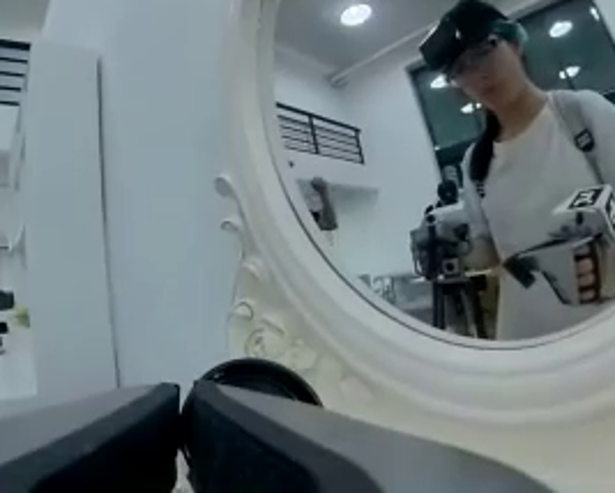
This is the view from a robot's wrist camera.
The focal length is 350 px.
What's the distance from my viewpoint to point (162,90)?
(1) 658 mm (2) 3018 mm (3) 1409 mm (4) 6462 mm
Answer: 1
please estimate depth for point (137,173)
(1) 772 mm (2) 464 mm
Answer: 1
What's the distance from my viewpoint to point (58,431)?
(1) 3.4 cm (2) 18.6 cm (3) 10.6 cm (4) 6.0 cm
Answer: 4
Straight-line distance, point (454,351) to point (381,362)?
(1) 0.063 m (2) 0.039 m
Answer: 1
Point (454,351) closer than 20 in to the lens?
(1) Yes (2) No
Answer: 1
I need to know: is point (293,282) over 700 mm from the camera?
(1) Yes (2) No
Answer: 2
